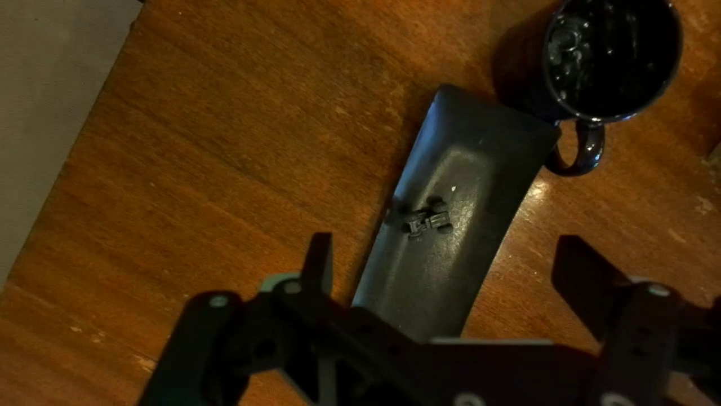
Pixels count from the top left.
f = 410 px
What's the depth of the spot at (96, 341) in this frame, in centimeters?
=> 38.3 centimeters.
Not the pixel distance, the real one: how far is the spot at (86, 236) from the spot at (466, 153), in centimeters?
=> 33.3 centimeters.
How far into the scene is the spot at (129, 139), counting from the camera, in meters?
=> 0.343 meters.
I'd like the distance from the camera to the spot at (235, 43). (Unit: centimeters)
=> 32.7 centimeters.
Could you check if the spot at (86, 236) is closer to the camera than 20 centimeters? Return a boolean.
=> False
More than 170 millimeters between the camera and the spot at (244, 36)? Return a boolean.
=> True
